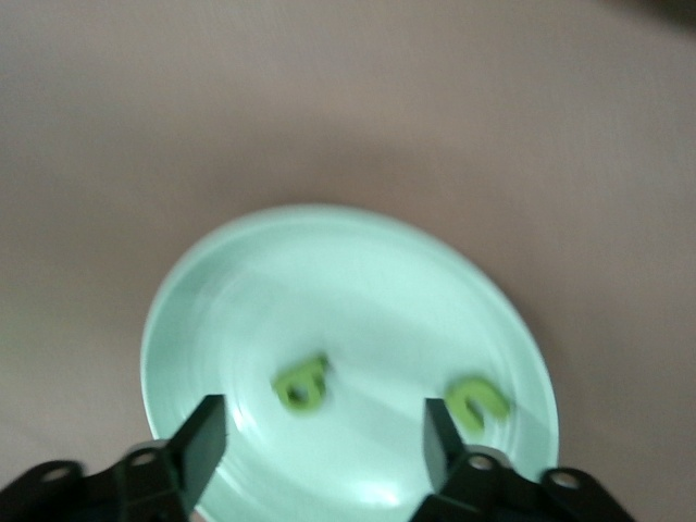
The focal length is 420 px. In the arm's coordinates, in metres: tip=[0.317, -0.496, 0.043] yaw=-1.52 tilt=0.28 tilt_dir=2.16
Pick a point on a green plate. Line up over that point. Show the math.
Green plate: at (359, 250)
Going straight down, the gripper lands at: (352, 372)
Gap right in the image ≈ 0.005 m
Gap up in the image ≈ 0.061 m
Image right, in the arm's axes = (cos(yaw), sin(yaw)) = (cos(-1.52), sin(-1.52)) = (0.051, -0.999)
Image up, in the arm's axes = (-sin(yaw), cos(yaw)) = (0.999, 0.051)
Move = gap right × image right + gap up × image up = 0.005 × (0.051, -0.999) + 0.061 × (0.999, 0.051) = (0.061, -0.002) m
New position = tip + move = (0.317, -0.496) + (0.061, -0.002) = (0.378, -0.498) m
Distance to move = √(0.061² + (-0.002)²) = 0.061 m
Lined up before the move (within 0.02 m)? 0.061 ≥ 0.02, so no
